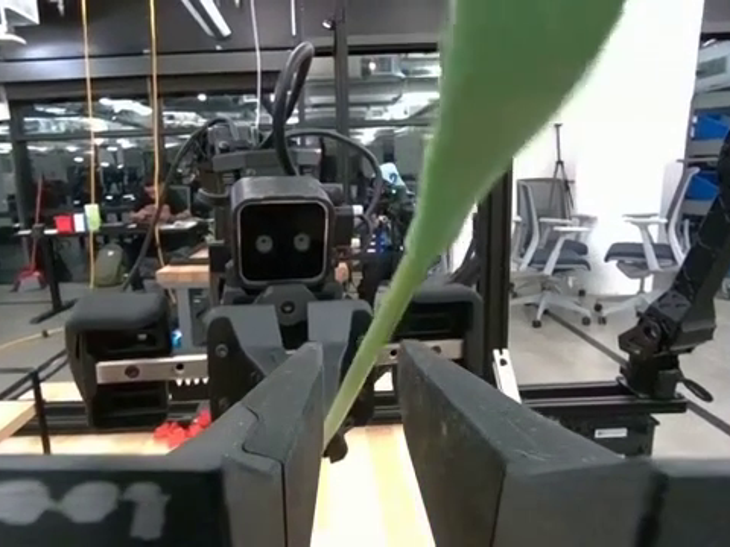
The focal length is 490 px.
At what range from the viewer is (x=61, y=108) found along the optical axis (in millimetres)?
4311

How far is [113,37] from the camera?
13.252 ft

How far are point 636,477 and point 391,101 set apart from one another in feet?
15.631

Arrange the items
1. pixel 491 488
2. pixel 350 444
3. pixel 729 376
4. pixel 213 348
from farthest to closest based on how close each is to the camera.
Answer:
pixel 729 376 > pixel 350 444 > pixel 213 348 > pixel 491 488

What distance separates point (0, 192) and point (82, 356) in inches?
212.53

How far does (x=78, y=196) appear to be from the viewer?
437.2 centimetres

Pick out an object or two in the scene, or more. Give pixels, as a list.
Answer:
- leaf (499,91)

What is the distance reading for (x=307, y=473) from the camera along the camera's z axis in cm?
6.5

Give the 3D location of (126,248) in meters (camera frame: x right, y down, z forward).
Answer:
(-2.085, -0.220, 4.133)

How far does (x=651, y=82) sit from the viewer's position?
384.3cm

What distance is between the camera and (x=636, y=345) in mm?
737

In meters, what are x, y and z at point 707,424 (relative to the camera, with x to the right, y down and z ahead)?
(1.609, 0.715, 2.447)

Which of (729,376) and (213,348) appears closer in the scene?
(213,348)

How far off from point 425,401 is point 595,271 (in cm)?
410.6

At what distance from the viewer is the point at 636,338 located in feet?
2.417

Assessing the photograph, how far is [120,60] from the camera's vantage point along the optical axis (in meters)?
4.085

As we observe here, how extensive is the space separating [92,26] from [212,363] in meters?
4.931

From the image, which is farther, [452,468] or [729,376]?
[729,376]
